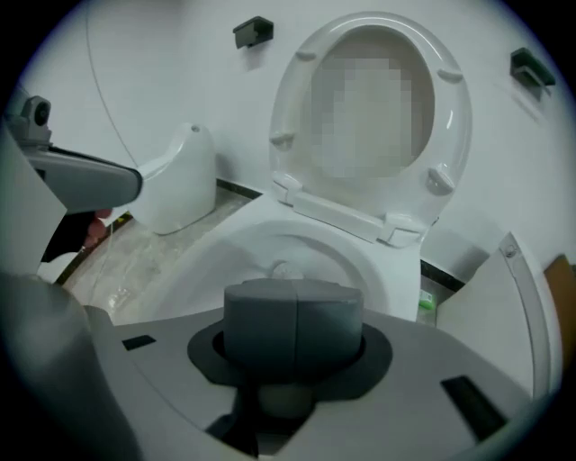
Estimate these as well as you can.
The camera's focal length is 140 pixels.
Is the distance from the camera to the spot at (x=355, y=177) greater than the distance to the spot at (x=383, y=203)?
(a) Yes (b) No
a

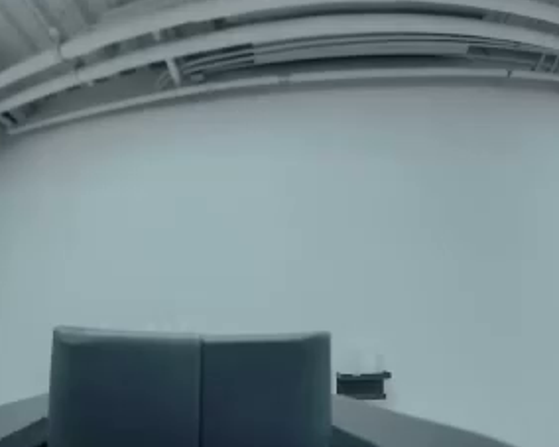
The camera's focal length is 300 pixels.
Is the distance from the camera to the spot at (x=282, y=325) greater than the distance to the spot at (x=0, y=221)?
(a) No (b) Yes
a

